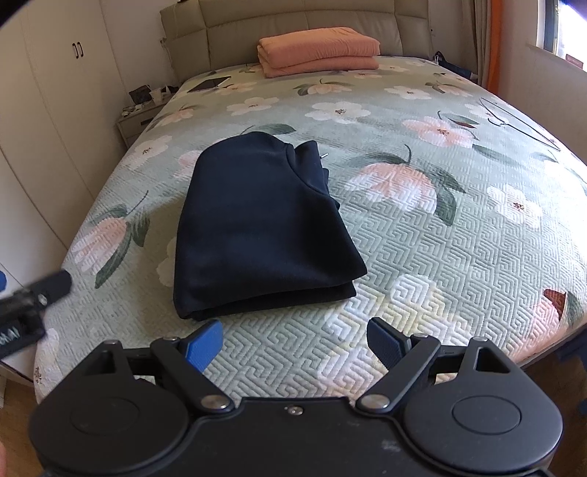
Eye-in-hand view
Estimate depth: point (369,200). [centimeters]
Around 45.3 cm.
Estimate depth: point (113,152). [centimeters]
Around 151.3 cm.
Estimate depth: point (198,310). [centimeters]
Around 30.8 cm.
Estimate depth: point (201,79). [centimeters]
Around 134.7 cm.
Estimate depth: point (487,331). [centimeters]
Around 28.3 cm.
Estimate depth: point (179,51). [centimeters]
Around 132.7 cm.
